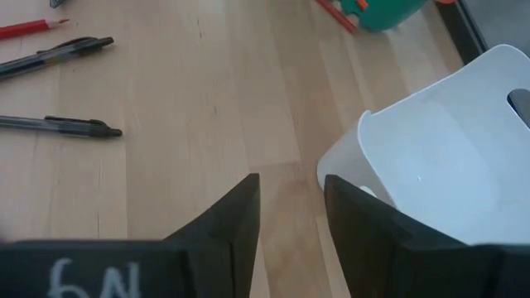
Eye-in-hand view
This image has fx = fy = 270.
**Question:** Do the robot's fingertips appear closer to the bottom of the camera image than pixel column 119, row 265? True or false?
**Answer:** False.

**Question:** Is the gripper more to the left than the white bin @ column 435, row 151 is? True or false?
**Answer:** true

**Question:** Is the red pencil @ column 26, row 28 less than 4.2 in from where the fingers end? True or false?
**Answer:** false

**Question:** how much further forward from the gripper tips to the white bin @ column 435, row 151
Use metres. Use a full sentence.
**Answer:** The approach-axis offset between the TCP and the white bin @ column 435, row 151 is 0.157 m.

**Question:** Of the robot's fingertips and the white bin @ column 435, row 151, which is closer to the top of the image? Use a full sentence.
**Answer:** The white bin @ column 435, row 151 is closer to the top edge than the robot's fingertips.

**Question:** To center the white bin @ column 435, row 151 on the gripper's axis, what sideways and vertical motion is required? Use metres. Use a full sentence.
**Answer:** The alignment correction needed for the white bin @ column 435, row 151 in the gripper frame is 0.163 m right and 0.042 m down.

